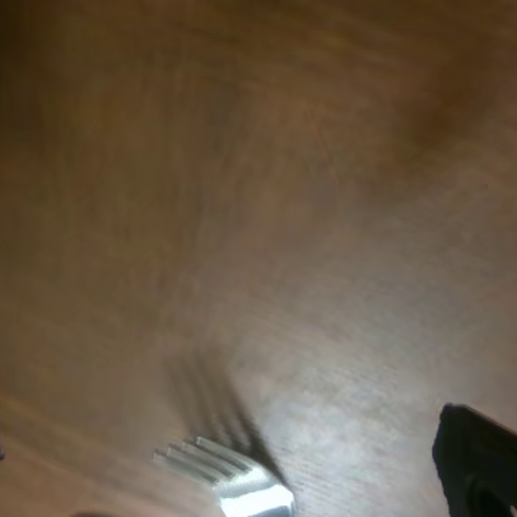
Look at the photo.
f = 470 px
Q1. What translation of the gripper, in its own frame, lands the fingertips on the metal utensil, in centimeters? Roughly is fine.
A1. Head 2 centimeters right, 8 centimeters down and 5 centimeters forward.

